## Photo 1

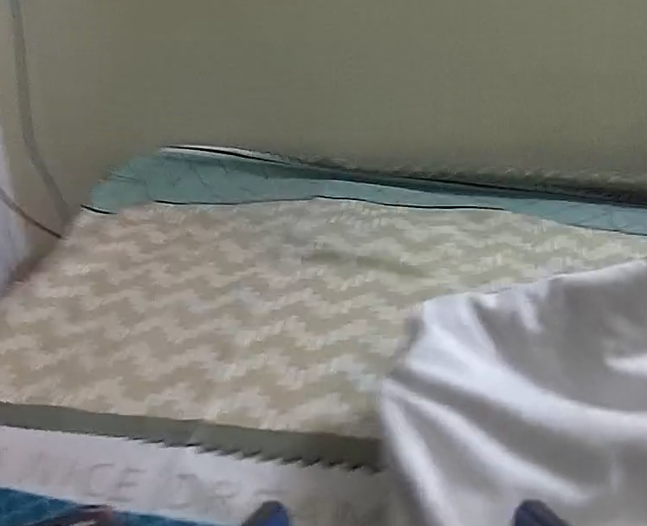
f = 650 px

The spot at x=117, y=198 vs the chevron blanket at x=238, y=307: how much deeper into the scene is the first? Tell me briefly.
About 0.202 m.
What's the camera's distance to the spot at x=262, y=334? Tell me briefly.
0.386 m or so.
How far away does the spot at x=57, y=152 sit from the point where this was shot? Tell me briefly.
0.695 m, roughly.
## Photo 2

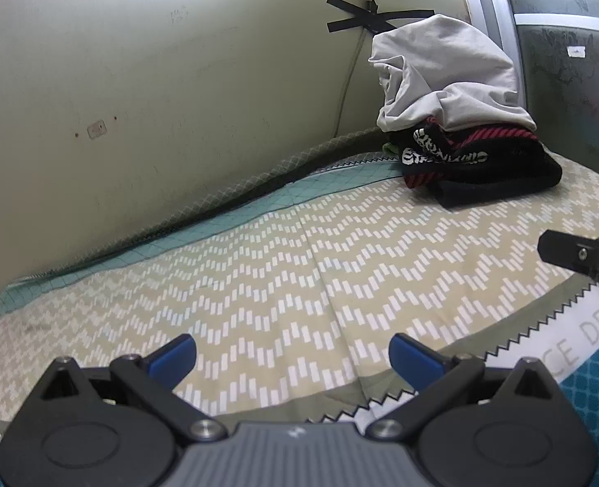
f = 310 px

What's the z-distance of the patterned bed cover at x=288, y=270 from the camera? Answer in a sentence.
That's 0.300 m.
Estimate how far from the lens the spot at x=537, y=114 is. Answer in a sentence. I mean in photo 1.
The depth is 0.595 m.
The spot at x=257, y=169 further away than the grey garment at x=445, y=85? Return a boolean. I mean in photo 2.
True
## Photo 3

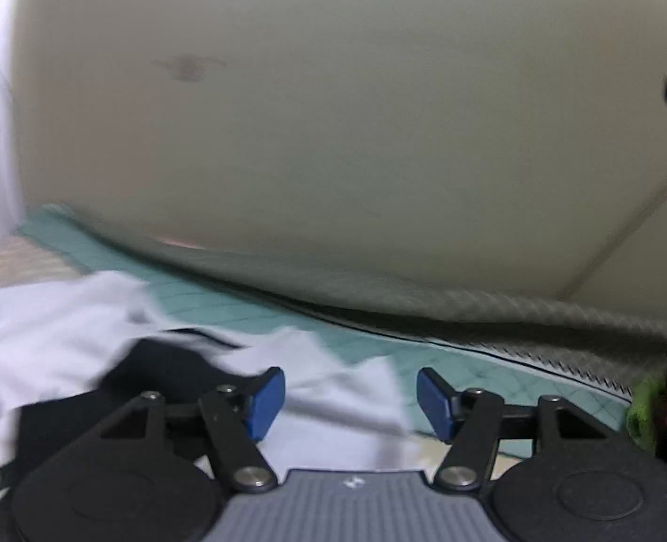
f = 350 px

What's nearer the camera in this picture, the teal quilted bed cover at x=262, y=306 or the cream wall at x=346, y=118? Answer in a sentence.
It's the cream wall.
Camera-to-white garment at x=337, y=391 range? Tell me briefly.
Roughly 0.217 m.
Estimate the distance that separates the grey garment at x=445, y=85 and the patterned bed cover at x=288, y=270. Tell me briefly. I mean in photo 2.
Estimated: 0.350 m.
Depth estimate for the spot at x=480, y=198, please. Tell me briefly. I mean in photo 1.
Depth: 0.556 m.
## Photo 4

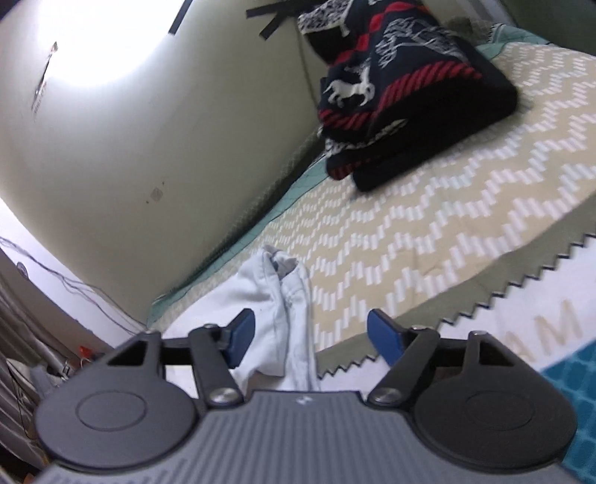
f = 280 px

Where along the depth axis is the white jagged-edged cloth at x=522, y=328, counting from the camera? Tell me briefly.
Close to 0.080 m.
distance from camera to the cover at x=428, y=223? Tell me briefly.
About 0.157 m from the camera.
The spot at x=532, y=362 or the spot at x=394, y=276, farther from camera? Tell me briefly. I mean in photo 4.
The spot at x=394, y=276.
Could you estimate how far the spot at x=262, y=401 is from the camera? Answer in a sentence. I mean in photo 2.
Its depth is about 0.180 m.
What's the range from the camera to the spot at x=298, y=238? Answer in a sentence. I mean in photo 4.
I'd say 0.298 m.
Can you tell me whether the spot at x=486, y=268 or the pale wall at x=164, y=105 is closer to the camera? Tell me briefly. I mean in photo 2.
Closer: the spot at x=486, y=268
